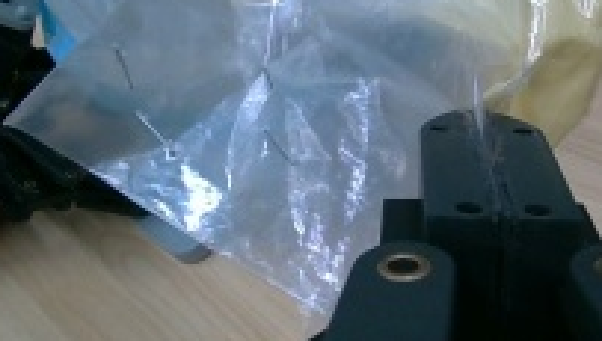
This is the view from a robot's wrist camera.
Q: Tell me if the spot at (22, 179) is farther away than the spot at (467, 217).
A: yes
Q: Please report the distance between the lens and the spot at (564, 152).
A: approx. 0.35 m
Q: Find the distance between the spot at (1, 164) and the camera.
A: approx. 0.33 m
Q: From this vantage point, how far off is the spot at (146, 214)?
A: approx. 0.38 m
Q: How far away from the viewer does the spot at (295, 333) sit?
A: approx. 0.32 m
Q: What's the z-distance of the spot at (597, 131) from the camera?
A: approx. 0.35 m
